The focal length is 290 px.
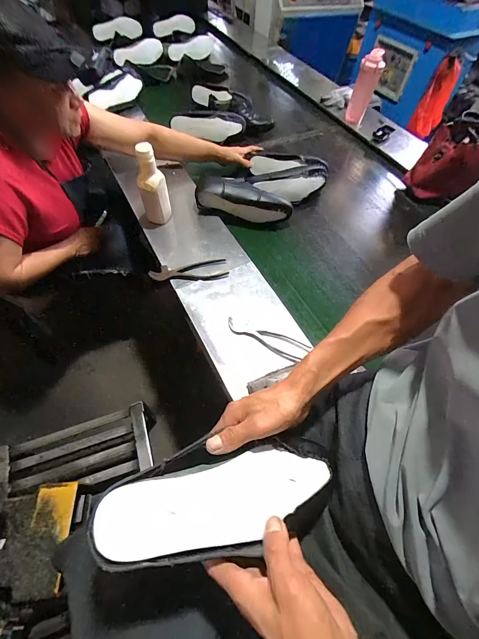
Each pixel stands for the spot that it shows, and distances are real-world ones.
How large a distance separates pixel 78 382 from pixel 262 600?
1.35 metres

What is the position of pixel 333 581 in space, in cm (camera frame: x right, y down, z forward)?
(10.7, 29.9, 33.3)

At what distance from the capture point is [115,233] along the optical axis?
106.1 cm

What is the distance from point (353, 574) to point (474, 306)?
1.068 feet

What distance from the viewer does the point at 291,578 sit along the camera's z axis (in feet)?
0.85

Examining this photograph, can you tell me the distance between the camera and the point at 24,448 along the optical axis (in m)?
0.94

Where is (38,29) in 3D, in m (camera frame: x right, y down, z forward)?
(-0.388, -0.559, 0.563)

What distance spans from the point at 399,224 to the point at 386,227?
4.4 centimetres

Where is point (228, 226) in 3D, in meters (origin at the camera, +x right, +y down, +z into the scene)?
(-0.034, -0.289, 0.905)

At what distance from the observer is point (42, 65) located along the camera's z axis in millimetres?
582

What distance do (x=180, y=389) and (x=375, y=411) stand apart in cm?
97.3

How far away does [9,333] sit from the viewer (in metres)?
1.19

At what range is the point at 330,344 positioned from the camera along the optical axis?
0.36 metres

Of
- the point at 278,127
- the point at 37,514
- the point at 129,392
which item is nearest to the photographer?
the point at 37,514

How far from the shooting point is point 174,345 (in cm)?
128.9

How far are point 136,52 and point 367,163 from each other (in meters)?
1.23

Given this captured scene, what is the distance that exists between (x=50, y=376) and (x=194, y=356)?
67.4cm

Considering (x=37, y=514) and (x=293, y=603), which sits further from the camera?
(x=37, y=514)

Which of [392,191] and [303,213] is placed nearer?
[303,213]

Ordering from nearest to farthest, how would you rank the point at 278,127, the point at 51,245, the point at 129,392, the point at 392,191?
the point at 51,245 < the point at 392,191 < the point at 278,127 < the point at 129,392

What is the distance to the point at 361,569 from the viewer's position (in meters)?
0.34

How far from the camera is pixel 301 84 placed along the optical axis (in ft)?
5.53

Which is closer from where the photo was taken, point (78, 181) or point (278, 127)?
point (78, 181)
